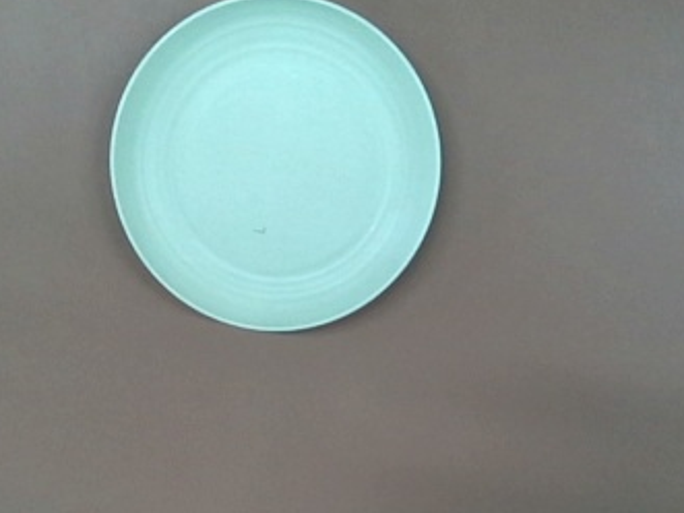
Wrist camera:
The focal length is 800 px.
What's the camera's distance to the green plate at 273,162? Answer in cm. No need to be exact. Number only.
58
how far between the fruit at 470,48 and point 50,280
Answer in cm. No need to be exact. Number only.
Not visible.
